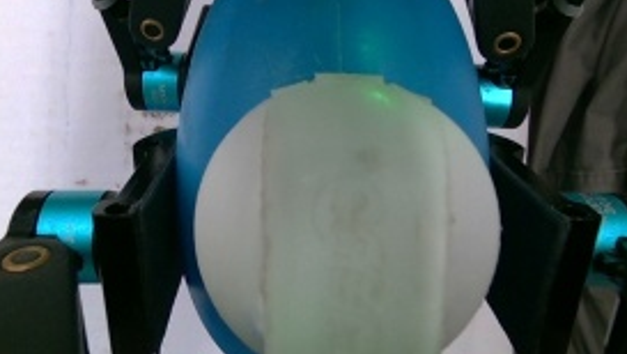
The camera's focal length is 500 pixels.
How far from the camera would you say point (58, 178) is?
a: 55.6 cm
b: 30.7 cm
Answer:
b: 30.7 cm
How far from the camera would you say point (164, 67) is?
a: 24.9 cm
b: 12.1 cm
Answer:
b: 12.1 cm
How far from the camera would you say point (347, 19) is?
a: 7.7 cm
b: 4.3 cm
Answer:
a: 7.7 cm
